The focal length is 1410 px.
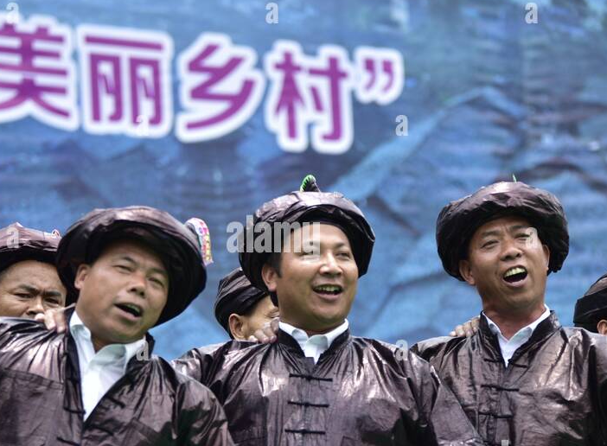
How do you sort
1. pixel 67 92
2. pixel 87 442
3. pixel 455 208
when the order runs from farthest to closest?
pixel 67 92
pixel 455 208
pixel 87 442

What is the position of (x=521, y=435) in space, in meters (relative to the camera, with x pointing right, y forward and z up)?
(0.73, 4.73, -0.71)

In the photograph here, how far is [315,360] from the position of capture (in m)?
4.66

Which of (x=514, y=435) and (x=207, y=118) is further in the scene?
(x=207, y=118)

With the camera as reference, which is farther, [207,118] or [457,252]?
[207,118]

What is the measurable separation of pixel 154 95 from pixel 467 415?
15.5 ft

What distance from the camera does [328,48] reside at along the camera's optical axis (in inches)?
376

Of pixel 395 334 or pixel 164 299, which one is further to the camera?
pixel 395 334

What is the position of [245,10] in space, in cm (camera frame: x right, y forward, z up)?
(-38, 933, 139)

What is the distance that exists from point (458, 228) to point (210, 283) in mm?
4063

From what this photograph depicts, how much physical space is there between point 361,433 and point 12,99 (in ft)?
15.8

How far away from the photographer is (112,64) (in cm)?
897

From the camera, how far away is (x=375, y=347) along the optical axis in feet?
15.6

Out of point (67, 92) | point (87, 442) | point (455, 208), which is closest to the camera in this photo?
point (87, 442)

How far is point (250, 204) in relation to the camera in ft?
29.9

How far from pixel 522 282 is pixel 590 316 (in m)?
1.79

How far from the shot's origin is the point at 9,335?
14.4 ft

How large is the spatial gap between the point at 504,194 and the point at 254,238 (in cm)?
89

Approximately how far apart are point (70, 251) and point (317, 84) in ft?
17.0

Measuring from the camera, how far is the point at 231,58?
9269 mm

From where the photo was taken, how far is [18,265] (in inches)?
222

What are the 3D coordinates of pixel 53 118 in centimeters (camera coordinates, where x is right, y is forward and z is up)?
(-155, 878, 65)

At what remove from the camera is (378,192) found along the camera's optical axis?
9505 millimetres
